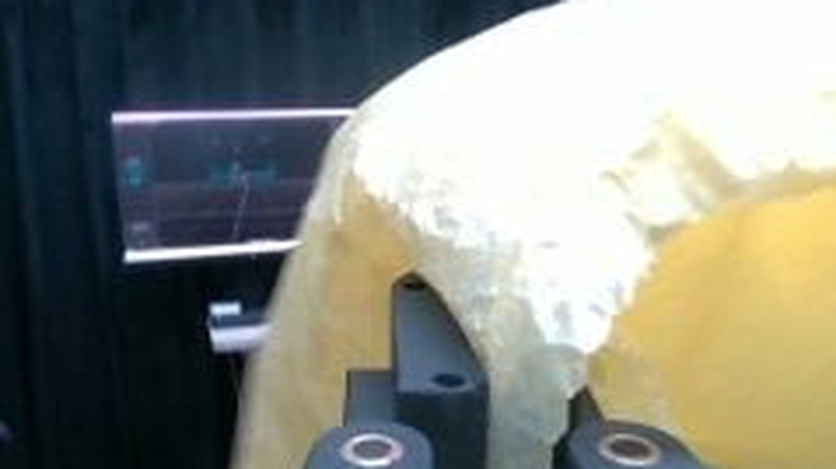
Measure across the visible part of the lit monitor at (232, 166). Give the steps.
Actual size ≈ 34.2 cm
Edges: (229, 110), (237, 254)
Size in pixels = √((237 − 229)² + (254 − 110)²) = 144 px
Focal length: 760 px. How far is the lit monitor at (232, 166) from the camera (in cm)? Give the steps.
Depth = focal length × actual size ÷ size in pixels = 760 × 34.2 ÷ 144 = 180.5 cm
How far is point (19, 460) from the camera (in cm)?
175.2
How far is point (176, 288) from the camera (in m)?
2.015
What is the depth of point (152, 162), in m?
1.765
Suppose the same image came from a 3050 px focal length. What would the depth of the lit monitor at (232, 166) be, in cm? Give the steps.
Depth = focal length × actual size ÷ size in pixels = 3050 × 34.2 ÷ 144 = 724.4 cm
